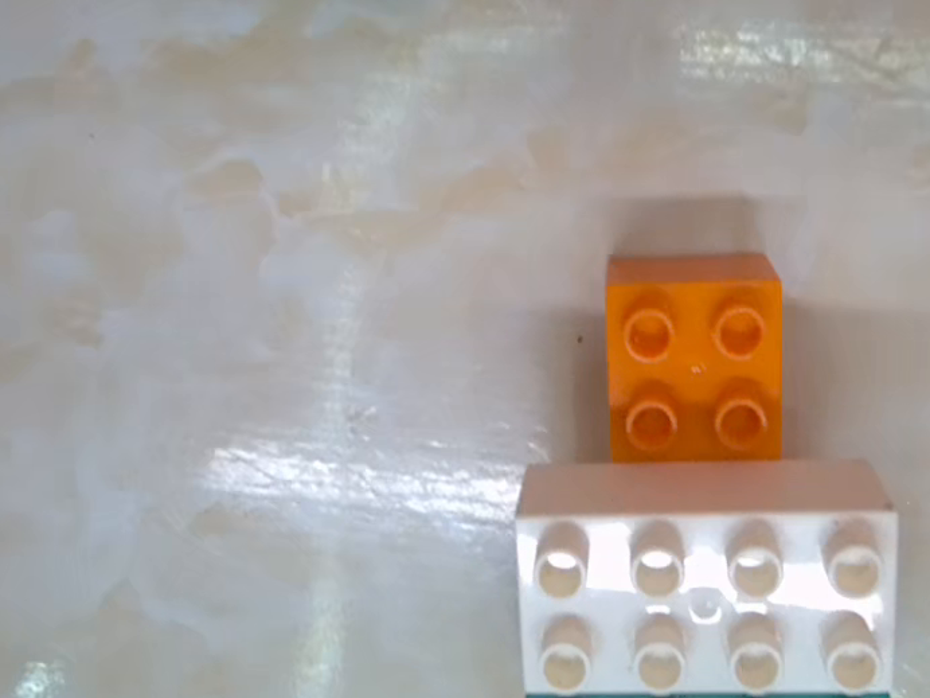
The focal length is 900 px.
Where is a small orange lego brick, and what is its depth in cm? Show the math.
Location: (691, 311)
Endpoints: (607, 359), (779, 356)
Size in the image = sqrt((779 - 607)**2 + (359 - 356)**2) = 172 px
True size ~ 3.1 cm
Distance from the camera = focal length * true size / size in the image = 900 * 3.1 / 172 = 16.2 cm
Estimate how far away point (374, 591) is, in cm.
20.2
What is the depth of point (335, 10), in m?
0.177
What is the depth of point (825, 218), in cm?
18.1
